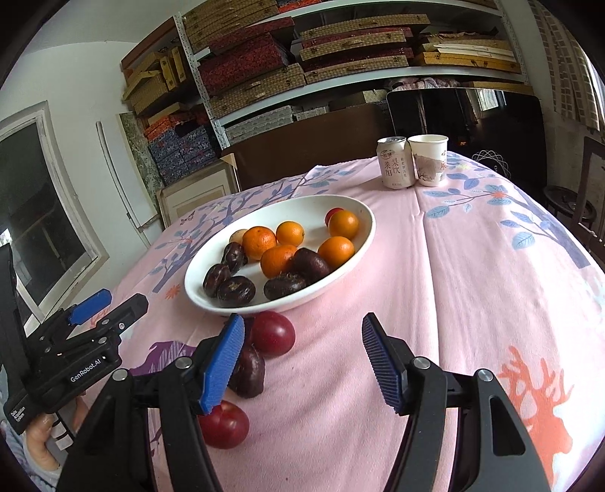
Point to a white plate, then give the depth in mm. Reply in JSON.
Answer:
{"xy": [363, 242], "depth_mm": 233}

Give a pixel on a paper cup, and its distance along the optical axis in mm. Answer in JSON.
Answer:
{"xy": [429, 160], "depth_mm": 322}

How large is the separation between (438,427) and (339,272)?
0.16 meters

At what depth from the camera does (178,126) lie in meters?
1.23

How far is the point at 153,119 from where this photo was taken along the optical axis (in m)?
1.16

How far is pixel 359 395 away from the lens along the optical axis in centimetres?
14.1

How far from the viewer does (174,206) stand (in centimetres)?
132.6

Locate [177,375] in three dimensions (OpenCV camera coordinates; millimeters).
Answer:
(-45, 41, 65)

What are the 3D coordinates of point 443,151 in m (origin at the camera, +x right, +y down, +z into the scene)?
(0.230, -0.176, 0.307)

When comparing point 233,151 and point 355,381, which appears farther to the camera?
point 233,151

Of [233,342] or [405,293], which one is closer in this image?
[233,342]

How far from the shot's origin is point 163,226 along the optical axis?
144.3 cm

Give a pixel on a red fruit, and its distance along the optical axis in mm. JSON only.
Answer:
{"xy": [272, 334], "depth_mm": 176}

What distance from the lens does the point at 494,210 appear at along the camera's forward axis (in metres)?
0.23

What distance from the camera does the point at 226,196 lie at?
2.240 ft

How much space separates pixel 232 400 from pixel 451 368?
0.565 feet

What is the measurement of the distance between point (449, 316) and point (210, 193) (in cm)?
134.6

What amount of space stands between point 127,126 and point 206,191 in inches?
33.14

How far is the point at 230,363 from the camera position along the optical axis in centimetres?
9.4

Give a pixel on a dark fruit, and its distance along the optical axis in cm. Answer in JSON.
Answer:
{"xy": [248, 369], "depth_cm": 15.6}

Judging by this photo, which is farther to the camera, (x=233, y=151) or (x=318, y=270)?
(x=233, y=151)

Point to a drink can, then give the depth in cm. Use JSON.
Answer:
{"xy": [393, 163], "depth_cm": 35.6}
